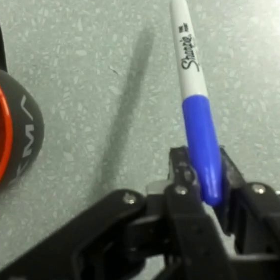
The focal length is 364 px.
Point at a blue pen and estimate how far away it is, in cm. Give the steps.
Position in the image: (195, 97)
Opposite edges: (182, 102), (207, 98)
Span in pixels = √((207 - 182)² + (102 - 98)²) = 25 px
Actual span ≈ 1.1 cm
Depth = focal length · actual span / span in pixels = 364 · 1.1 / 25 = 16.0 cm
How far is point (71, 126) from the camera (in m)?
0.26
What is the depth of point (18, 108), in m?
0.18
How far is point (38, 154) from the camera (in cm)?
25.6
